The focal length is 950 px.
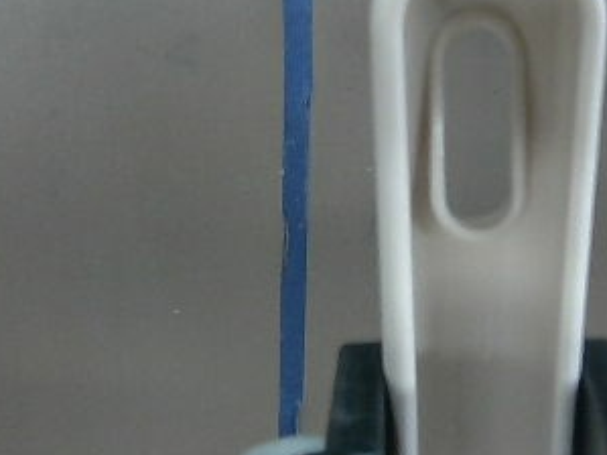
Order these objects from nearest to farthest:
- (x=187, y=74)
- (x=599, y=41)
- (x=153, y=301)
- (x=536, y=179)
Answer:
(x=599, y=41), (x=536, y=179), (x=187, y=74), (x=153, y=301)

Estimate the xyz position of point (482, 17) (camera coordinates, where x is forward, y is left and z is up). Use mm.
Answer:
(137, -26, 31)

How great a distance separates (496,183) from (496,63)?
0.048 m

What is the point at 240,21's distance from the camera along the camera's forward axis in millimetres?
346

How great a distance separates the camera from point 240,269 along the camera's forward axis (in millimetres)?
380

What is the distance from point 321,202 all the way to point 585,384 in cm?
23.5

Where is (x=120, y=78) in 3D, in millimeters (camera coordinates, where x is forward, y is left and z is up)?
(355, 67, 55)

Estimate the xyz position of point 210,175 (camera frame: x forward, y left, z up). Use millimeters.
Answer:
(367, 35, 20)

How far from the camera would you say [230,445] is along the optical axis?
40.8 centimetres

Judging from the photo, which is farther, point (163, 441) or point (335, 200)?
point (163, 441)

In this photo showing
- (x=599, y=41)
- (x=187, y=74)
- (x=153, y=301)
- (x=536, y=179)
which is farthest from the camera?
(x=153, y=301)

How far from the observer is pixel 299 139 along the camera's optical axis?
14.19 inches

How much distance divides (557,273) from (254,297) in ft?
0.807

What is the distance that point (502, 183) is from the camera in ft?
1.187

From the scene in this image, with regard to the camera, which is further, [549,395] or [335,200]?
[335,200]

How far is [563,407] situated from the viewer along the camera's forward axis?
14.9cm

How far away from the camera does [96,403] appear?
1.322 ft

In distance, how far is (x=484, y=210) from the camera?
360 millimetres

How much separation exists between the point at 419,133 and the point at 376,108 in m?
0.016

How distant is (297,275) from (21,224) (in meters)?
0.107

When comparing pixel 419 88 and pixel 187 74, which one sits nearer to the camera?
pixel 419 88

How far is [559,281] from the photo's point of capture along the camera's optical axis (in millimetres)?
145

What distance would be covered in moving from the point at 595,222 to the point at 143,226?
0.177 metres
